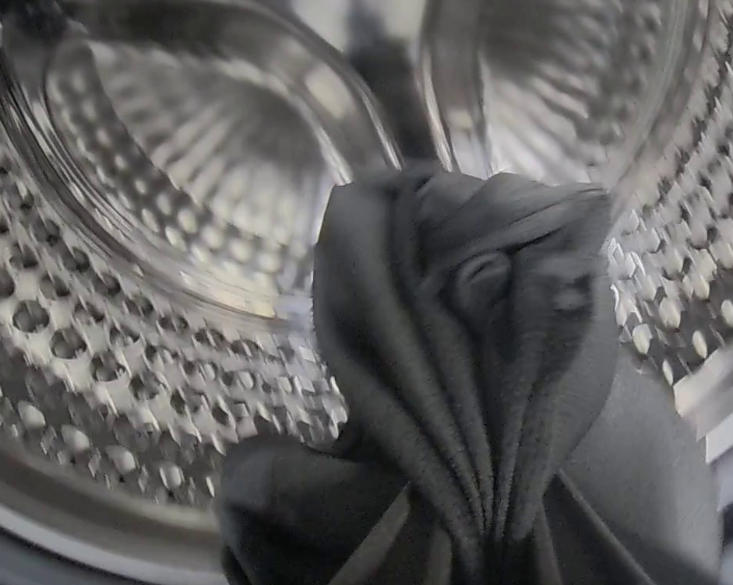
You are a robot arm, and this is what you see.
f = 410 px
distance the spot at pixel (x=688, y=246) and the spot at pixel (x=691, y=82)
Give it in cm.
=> 12.4 cm
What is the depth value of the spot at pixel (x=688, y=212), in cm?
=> 20.6 cm from the camera.
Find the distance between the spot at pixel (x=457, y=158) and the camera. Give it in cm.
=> 24.7 cm from the camera.
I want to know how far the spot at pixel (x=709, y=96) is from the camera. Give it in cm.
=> About 18.6 cm.
